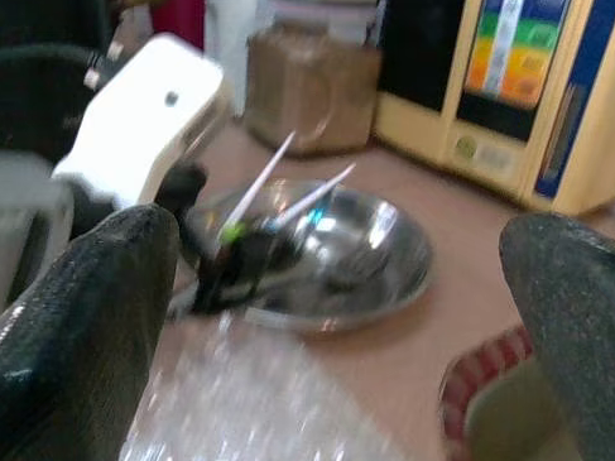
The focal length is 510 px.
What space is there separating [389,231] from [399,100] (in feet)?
0.610

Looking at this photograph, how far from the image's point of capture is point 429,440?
0.225 metres

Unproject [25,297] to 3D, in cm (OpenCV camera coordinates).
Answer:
(-3.6, 0.9, 6.4)

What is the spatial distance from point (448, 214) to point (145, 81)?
285 millimetres

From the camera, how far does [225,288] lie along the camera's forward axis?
0.850ft

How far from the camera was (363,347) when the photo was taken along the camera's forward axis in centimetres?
27.3

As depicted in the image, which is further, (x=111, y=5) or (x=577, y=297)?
(x=111, y=5)

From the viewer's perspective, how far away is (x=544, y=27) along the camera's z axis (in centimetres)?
36.1

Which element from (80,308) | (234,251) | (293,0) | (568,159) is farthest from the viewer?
(293,0)

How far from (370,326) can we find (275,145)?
251 mm

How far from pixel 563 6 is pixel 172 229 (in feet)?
1.185

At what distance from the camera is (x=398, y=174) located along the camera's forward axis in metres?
0.479

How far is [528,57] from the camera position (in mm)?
375

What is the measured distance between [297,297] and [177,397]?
11.1cm

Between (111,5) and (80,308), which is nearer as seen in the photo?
(80,308)

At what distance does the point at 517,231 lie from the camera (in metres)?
0.098

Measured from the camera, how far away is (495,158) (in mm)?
415

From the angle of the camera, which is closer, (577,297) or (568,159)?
(577,297)

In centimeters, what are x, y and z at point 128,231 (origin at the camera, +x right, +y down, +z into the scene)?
(-2.9, 0.0, 8.2)

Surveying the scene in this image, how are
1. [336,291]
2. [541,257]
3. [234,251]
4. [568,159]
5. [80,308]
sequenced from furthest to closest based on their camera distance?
[568,159], [336,291], [234,251], [541,257], [80,308]

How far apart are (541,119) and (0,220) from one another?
14.29 inches

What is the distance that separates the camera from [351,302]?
307 mm

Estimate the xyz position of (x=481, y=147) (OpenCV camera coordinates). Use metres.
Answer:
(0.146, -0.070, 0.422)
